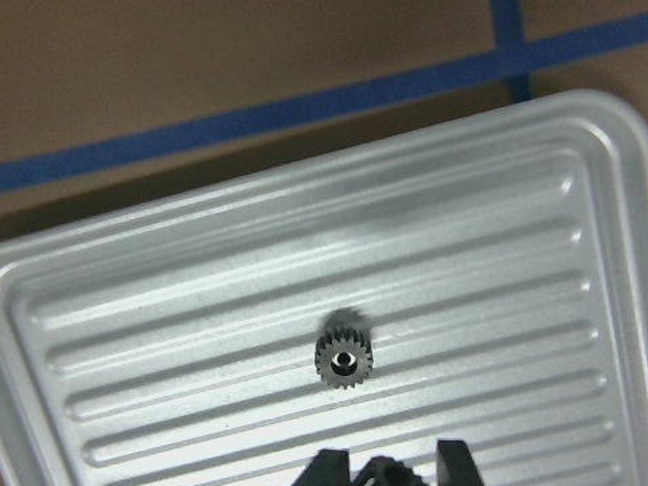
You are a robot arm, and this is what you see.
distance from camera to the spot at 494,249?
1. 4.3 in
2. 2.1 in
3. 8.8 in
3
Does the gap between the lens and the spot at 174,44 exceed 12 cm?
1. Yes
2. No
1
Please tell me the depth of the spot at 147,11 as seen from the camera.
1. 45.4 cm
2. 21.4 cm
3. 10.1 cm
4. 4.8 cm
2
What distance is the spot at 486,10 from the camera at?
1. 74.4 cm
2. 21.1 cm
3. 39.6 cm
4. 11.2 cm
2
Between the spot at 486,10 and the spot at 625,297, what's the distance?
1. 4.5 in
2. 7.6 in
1
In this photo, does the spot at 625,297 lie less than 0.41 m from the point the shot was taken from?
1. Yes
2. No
1
